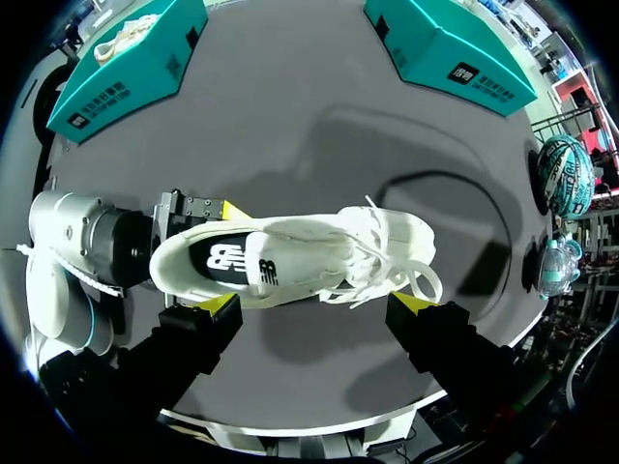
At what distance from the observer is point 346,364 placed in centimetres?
24.2

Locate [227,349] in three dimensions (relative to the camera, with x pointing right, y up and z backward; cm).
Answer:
(-12.2, -18.0, -23.0)

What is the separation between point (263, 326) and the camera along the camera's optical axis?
9.34 inches

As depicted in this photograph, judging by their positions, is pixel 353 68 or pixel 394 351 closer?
pixel 394 351

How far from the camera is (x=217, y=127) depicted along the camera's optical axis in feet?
0.818

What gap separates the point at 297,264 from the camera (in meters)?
0.161

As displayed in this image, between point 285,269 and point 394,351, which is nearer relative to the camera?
point 285,269

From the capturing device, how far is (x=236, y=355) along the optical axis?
0.231 metres

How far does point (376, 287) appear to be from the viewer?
0.655 feet

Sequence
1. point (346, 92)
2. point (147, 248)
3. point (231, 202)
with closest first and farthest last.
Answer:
point (147, 248) → point (231, 202) → point (346, 92)

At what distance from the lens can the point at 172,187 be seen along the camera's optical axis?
0.783ft

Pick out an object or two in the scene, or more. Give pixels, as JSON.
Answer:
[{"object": "tongue", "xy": [323, 246]}, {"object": "laces", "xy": [390, 259]}]

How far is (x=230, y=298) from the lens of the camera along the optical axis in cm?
10.0

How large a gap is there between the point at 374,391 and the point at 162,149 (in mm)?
517

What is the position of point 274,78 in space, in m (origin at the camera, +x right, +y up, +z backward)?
(-0.063, 0.226, -0.261)

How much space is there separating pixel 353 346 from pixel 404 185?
0.781 ft

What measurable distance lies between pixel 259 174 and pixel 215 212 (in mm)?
83

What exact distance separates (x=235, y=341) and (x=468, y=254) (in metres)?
0.384
